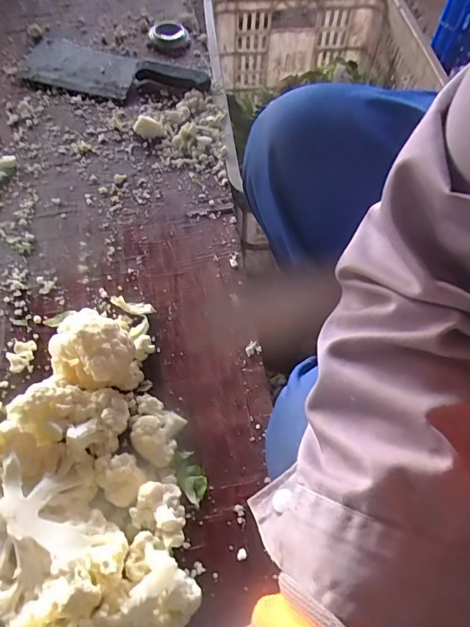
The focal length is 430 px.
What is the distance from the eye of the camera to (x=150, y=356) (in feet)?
1.42

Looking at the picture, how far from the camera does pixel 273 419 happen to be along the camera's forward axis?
0.35 meters

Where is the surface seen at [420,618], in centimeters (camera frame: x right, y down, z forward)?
(9.1, 15.0, 21.3)

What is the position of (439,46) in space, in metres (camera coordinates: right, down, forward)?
(0.417, -0.544, 0.878)

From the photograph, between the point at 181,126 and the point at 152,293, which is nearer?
the point at 152,293

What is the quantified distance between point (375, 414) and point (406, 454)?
2.5cm

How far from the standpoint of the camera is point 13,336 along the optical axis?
0.44 m

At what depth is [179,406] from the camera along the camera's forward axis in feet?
1.34

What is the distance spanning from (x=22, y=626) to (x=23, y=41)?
0.82 meters

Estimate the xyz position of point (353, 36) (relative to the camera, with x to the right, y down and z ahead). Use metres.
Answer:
(0.239, -0.558, 0.867)

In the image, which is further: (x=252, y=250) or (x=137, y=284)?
(x=252, y=250)

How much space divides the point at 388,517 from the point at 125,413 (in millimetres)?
234

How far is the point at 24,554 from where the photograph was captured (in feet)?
1.00

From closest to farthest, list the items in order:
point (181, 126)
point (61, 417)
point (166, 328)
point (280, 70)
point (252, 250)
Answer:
point (61, 417)
point (166, 328)
point (181, 126)
point (252, 250)
point (280, 70)

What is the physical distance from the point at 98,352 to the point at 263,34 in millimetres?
795

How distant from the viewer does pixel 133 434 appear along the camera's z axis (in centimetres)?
37.2

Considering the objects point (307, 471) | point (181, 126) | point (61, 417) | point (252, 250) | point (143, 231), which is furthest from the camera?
point (252, 250)

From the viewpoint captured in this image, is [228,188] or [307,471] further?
[228,188]

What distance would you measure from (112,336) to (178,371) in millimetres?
83

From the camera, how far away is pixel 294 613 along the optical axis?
20.8 cm

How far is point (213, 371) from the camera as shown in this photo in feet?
1.41

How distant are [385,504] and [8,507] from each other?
0.26 meters

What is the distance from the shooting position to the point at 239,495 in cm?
37.4
